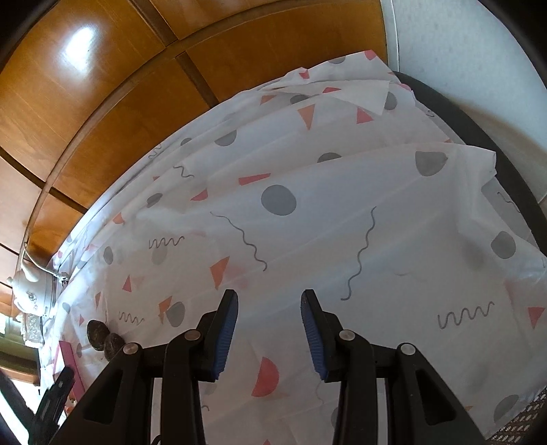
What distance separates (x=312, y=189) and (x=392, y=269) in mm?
95

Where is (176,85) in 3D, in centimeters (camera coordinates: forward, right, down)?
(24.7, -14.7, -24.5)

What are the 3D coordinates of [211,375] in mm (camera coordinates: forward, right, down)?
(60, -20, 47)

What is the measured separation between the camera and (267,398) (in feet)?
0.47

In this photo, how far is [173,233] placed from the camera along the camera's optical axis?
0.25 meters

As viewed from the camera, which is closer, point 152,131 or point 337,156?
point 337,156

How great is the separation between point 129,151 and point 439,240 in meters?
0.47

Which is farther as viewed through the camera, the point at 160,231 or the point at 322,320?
the point at 160,231

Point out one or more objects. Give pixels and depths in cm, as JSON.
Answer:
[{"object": "dark fruits", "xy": [102, 337], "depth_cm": 21.2}]

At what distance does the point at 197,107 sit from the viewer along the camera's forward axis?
295 mm

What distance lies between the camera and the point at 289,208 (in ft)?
0.60

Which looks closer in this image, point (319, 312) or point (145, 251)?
point (319, 312)

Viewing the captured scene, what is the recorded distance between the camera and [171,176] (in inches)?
9.90

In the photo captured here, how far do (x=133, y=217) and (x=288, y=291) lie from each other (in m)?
0.25

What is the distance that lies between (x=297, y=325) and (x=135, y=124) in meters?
0.39

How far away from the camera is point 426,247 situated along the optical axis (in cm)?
14.6

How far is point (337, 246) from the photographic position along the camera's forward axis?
0.17 m

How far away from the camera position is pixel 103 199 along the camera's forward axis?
1.090 ft
